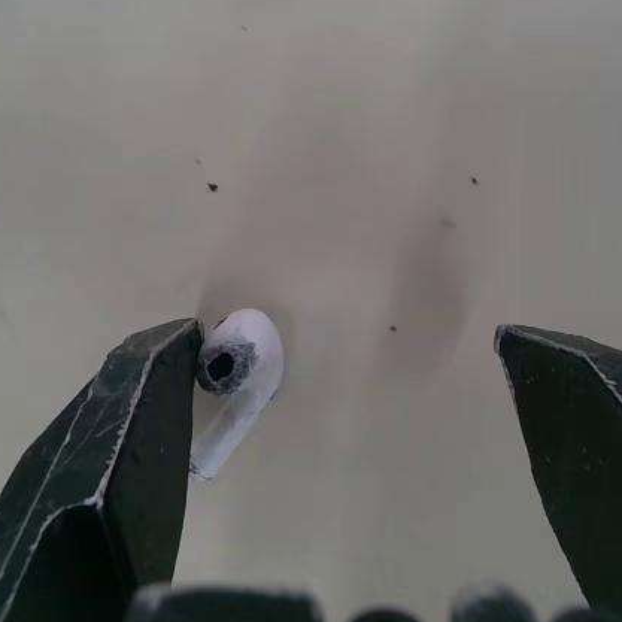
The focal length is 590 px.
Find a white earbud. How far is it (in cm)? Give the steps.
Location: (242, 354)
Opposite edges: (233, 450), (244, 309)
Apparent size = √((244 - 233)² + (450 - 309)²) = 141 px
Real size ≈ 2.6 cm
Depth = focal length × real size / apparent size = 590 × 2.6 / 141 = 10.9 cm
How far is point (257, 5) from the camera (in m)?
0.113
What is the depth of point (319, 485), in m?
0.110
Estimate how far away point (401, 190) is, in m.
0.114
